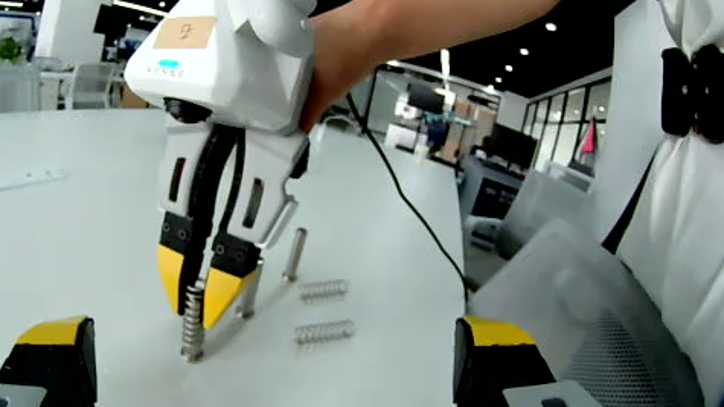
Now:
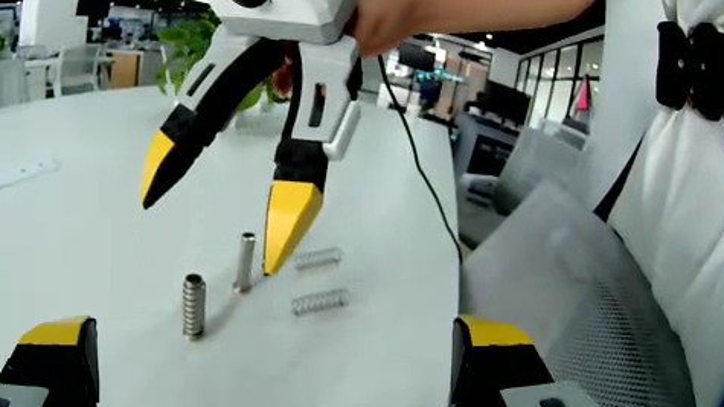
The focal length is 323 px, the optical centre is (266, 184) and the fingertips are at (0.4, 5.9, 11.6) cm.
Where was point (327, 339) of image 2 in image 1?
[330, 368]
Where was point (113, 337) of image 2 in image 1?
[109, 347]
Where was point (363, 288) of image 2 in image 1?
[367, 320]
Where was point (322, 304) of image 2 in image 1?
[326, 334]
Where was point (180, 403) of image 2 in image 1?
out of view
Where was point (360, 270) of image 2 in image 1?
[365, 303]
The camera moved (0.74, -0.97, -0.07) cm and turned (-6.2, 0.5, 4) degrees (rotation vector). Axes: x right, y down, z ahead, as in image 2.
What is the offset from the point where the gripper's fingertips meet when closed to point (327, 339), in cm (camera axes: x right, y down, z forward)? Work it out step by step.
In image 1: (330, 368)
Lens distortion: too large to triangulate
Estimated depth ≈ 23.7 cm
Right of the camera ≈ 4.9 cm
Down from the camera ≈ 12.6 cm
From the fingertips = (right, down, depth) - fingertips = (4.9, 12.6, 23.7) - (0.4, 5.9, 11.6) = (4.5, 6.7, 12.1) cm
Would the fingertips close on that exact spot? no
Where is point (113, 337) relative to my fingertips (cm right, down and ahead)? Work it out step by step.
In image 1: (109, 347)
Lens distortion: too large to triangulate
Estimated depth ≈ 20.3 cm
Right of the camera ≈ -11.5 cm
Down from the camera ≈ 11.5 cm
From the fingertips = (right, down, depth) - fingertips = (-11.5, 11.5, 20.3) - (0.4, 5.9, 11.6) = (-11.9, 5.6, 8.7) cm
Would the fingertips close on that exact spot? no
